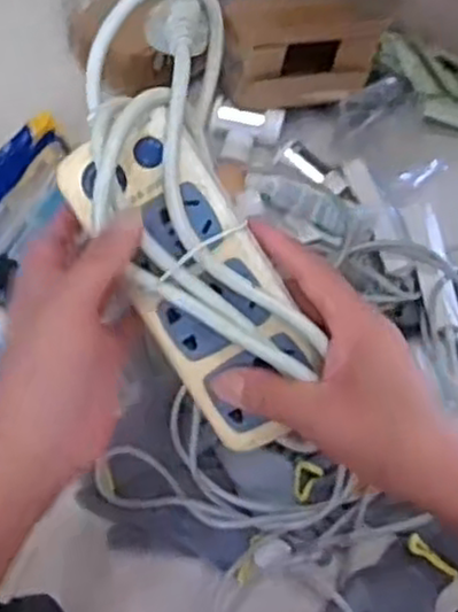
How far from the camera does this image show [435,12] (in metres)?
1.297

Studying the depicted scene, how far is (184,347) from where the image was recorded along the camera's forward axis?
41.4 centimetres

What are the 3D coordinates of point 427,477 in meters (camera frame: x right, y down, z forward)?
(0.087, 0.075, 0.374)

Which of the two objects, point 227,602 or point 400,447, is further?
point 227,602

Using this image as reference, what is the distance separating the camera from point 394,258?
40.67 inches

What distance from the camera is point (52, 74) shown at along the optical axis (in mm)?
1183

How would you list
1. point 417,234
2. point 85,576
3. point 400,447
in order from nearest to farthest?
1. point 400,447
2. point 85,576
3. point 417,234

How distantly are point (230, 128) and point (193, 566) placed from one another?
1.850 ft

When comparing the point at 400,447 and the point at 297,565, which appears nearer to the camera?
the point at 400,447

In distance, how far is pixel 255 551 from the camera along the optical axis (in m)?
0.881

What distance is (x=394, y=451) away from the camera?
37.6cm

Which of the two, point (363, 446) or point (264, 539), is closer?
point (363, 446)

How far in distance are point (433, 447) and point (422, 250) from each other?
25.98 inches

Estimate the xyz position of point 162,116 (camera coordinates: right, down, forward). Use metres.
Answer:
(-0.032, -0.092, 0.393)

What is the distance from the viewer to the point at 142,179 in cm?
39.7

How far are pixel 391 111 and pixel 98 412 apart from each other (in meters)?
0.863

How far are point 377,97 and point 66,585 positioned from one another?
0.729 m

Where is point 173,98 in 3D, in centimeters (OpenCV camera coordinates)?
(-2.7, -10.0, 38.9)

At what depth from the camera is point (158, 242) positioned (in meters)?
0.403

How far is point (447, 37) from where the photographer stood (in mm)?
1306

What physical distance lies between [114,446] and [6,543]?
0.542 m

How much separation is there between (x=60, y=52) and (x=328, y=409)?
37.69 inches

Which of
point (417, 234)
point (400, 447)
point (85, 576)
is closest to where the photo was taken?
point (400, 447)
